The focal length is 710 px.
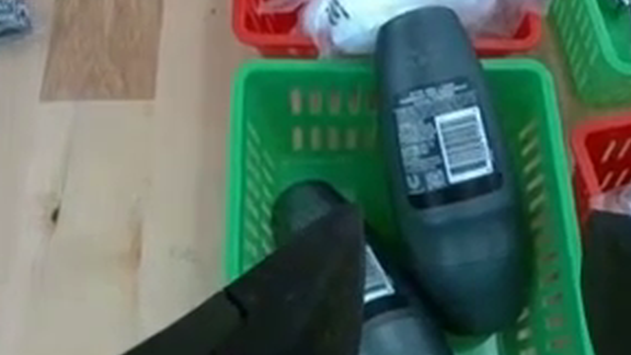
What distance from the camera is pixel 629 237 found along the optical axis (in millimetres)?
88

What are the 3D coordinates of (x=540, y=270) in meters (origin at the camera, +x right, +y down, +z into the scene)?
(0.079, 0.033, 0.243)

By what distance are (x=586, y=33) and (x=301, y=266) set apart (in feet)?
0.73

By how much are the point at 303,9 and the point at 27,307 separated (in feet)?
0.48

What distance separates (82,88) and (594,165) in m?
0.21

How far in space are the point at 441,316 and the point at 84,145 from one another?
15.9 cm

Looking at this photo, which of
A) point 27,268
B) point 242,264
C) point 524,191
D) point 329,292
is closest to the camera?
point 329,292

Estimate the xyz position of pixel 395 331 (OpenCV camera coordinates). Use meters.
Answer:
(0.027, 0.049, 0.232)

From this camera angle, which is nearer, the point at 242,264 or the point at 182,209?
the point at 242,264

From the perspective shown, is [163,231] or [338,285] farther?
[163,231]

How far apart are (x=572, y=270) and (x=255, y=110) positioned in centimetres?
12.1

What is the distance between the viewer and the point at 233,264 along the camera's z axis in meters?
0.22

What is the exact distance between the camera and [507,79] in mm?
249

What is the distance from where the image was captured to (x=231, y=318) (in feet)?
0.24

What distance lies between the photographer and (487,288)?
236 millimetres

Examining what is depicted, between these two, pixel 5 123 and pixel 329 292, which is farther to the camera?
pixel 5 123

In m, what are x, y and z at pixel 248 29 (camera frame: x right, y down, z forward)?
(-0.023, -0.054, 0.259)

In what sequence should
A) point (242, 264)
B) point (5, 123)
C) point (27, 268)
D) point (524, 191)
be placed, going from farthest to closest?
point (5, 123) → point (27, 268) → point (524, 191) → point (242, 264)

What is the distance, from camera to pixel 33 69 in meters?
0.31

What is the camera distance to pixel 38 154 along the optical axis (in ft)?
0.98

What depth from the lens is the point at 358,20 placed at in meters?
0.23

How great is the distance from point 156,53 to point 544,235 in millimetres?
181

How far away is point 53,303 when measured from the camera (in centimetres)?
27.8
